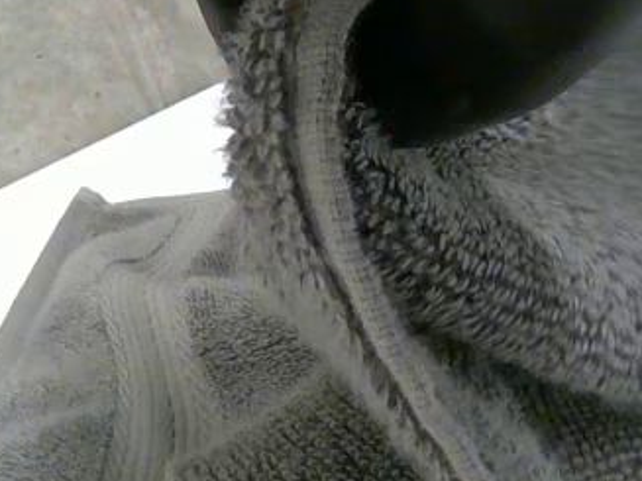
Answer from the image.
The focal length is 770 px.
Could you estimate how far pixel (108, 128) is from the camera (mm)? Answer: 681 mm.
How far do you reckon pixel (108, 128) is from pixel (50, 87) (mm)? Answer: 62 mm.
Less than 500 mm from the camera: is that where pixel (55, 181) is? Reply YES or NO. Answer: NO.
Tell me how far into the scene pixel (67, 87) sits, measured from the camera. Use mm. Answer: 657 mm.
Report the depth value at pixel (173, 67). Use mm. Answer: 699 mm.
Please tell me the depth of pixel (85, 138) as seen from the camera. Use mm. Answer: 673 mm.
